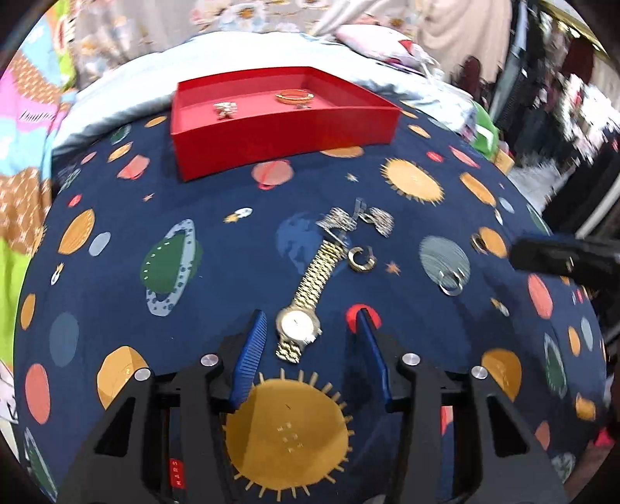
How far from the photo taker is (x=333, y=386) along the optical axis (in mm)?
108

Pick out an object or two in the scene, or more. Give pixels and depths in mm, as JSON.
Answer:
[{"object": "planet-print bedspread", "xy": [116, 279], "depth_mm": 125}]

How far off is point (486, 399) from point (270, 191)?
0.621 ft

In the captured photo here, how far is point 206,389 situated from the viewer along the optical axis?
62mm

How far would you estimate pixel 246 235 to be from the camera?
0.519 ft

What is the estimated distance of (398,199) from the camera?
19.8cm

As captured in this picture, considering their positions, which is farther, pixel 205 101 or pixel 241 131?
pixel 205 101

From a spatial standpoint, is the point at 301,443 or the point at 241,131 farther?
the point at 241,131

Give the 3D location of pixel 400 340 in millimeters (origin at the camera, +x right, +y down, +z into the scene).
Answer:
(53, 52, 125)

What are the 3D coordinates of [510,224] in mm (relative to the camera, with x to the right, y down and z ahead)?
(238, -33, 209)

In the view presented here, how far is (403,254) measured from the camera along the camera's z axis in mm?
163

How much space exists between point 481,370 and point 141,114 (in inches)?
19.18

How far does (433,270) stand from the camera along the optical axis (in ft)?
0.518

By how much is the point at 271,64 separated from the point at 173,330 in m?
0.539

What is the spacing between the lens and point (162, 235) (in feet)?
0.495

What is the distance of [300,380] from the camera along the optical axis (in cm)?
10.9

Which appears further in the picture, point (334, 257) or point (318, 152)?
point (318, 152)

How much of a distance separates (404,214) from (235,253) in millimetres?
137
